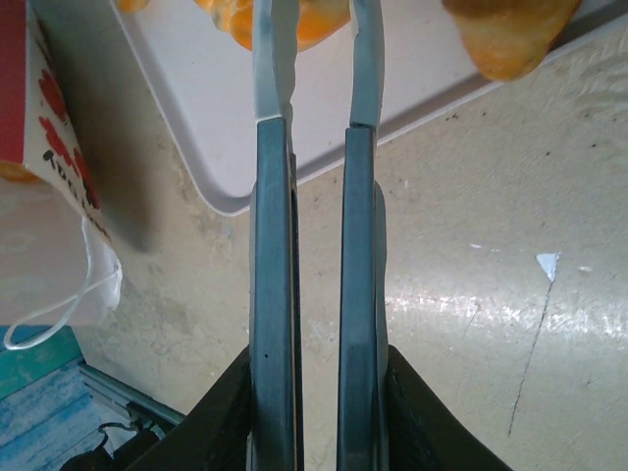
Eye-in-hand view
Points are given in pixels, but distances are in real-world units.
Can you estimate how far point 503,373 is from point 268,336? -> 18 cm
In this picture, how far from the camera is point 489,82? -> 16 cm
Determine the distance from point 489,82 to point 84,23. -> 35 cm
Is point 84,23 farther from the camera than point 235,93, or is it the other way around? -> point 84,23
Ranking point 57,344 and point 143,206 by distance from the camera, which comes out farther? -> point 57,344
